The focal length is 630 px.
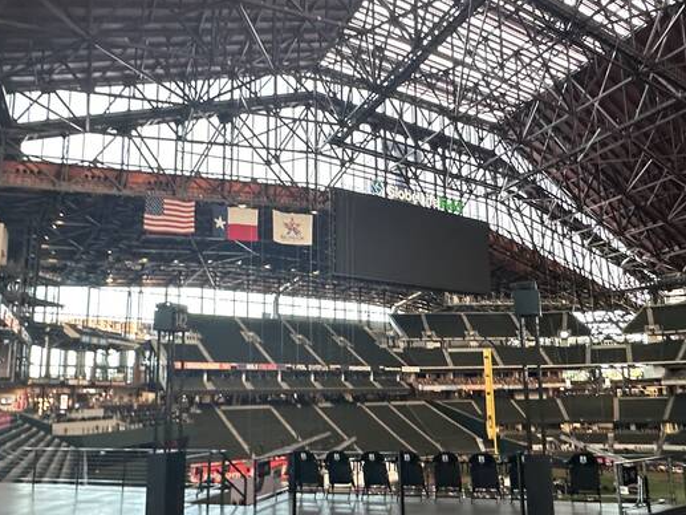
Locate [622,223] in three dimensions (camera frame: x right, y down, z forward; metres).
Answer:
(16.28, -1.93, 36.40)

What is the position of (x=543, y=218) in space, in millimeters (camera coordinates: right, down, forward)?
(12629, -2415, 39503)

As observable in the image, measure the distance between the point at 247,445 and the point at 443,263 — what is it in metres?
14.6

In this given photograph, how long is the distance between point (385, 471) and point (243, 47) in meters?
21.8

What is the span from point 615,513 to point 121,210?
1138 inches

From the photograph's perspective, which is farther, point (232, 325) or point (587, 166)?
point (232, 325)

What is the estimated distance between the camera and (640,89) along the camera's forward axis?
26.6 m

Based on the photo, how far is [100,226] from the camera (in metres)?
35.4

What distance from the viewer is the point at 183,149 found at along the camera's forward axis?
3092 centimetres

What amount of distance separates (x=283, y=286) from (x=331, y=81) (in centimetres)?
1774

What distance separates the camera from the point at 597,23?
22621 mm

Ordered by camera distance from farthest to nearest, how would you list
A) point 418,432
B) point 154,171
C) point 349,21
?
1. point 418,432
2. point 154,171
3. point 349,21

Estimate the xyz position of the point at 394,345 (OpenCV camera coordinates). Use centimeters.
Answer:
(377, 631, 4484)

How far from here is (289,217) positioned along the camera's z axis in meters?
27.6

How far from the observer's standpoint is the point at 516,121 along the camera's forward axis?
103ft

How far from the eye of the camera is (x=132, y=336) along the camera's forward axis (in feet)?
173

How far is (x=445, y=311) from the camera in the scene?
49.7 m

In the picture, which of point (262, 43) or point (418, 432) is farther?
point (418, 432)

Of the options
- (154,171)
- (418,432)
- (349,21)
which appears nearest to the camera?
(349,21)

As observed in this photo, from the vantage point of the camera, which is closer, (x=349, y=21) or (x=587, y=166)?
(x=349, y=21)

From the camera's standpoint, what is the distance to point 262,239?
27.4m

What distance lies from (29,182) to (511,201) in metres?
25.5

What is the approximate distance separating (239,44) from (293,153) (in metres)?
5.77
